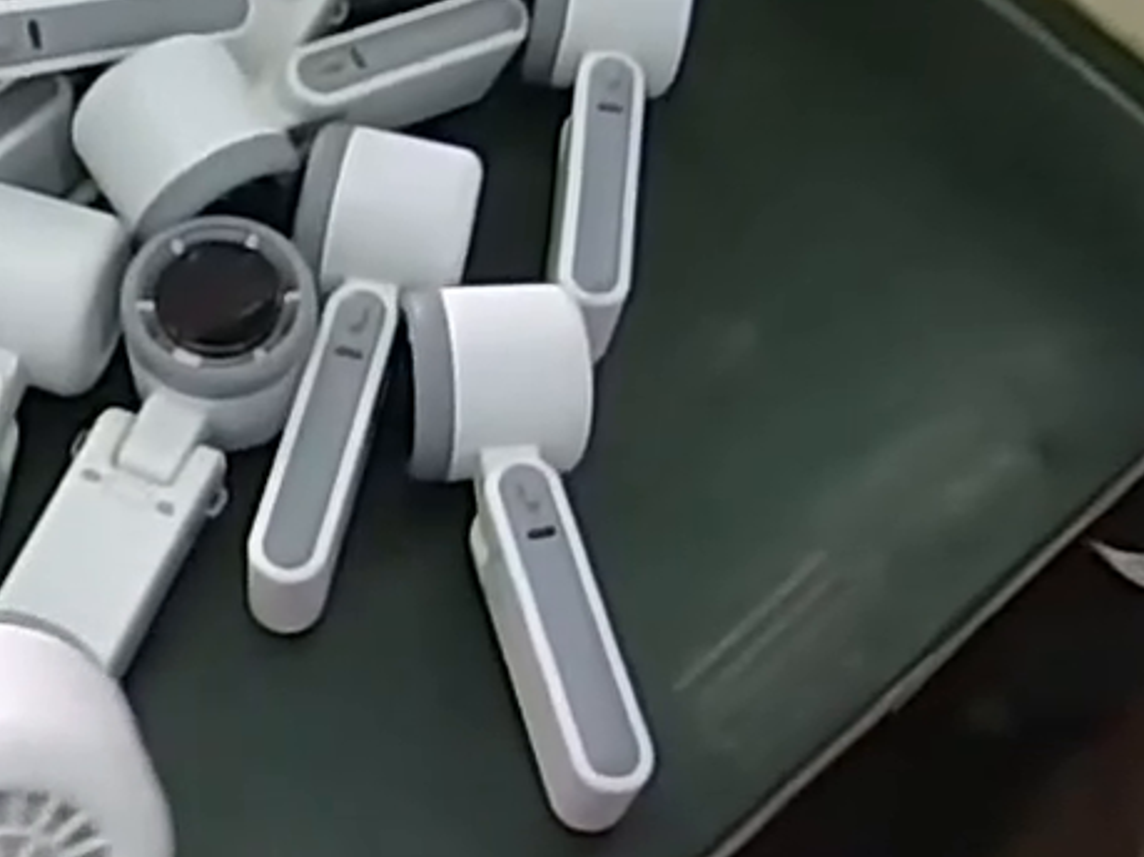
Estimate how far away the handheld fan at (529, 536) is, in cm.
48.8
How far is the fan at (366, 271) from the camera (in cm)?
51.1
